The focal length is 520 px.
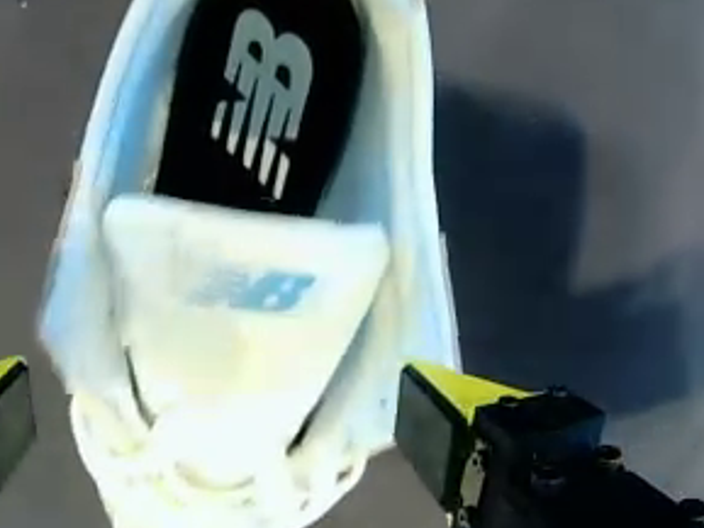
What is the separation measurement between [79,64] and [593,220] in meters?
0.25

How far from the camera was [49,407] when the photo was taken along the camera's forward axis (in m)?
0.23

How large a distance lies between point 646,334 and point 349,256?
23.4 cm

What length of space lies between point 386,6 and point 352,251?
2.32 inches

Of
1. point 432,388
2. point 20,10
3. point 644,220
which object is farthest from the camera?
point 644,220

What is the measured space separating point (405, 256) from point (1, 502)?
0.29 m

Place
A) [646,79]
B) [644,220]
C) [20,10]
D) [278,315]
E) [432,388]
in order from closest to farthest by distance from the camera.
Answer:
[432,388]
[278,315]
[20,10]
[646,79]
[644,220]

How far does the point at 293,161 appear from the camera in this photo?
6.28 inches

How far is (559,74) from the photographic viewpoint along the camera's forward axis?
21.6cm

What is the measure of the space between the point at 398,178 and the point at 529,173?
0.12 meters

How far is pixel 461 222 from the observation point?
22.7 centimetres

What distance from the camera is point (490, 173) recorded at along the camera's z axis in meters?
0.22

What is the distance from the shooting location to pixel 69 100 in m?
0.18

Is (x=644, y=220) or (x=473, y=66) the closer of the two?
(x=473, y=66)

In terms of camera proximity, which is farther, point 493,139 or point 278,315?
point 493,139

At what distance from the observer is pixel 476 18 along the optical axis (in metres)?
0.20

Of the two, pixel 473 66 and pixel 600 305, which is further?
pixel 600 305

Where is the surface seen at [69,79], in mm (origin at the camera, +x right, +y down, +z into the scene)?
(-117, -77, 183)

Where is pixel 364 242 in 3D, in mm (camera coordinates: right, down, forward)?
(3, -5, 123)

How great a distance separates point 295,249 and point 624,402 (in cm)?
26.4

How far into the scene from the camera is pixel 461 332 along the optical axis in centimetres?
24.3

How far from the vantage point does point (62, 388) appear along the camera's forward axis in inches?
8.81

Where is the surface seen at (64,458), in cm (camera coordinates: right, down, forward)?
(-14.7, 11.4, 23.7)
